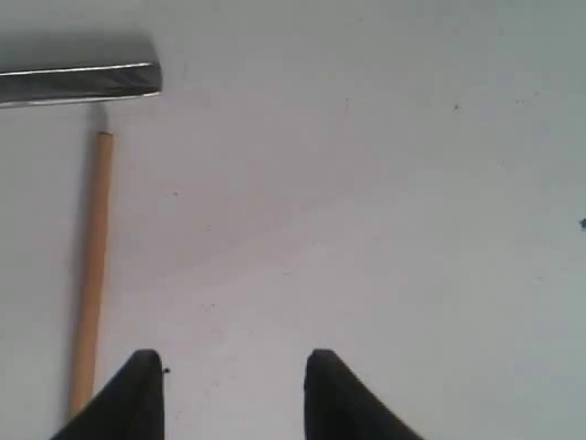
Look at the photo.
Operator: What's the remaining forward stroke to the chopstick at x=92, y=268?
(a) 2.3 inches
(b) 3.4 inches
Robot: a
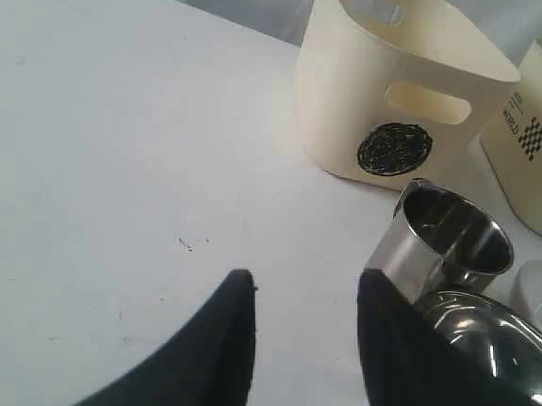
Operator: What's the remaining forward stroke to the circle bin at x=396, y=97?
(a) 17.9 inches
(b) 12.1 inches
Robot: b
